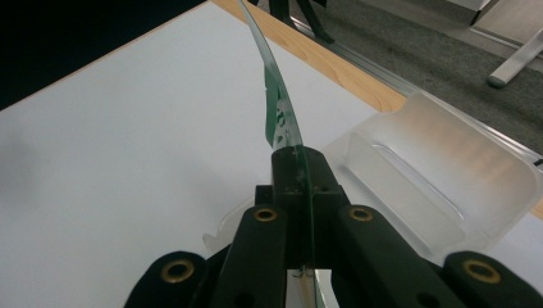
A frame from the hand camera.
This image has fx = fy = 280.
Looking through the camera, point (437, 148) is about 11.1in away.
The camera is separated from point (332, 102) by 15.0in.
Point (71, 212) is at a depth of 13.2in.
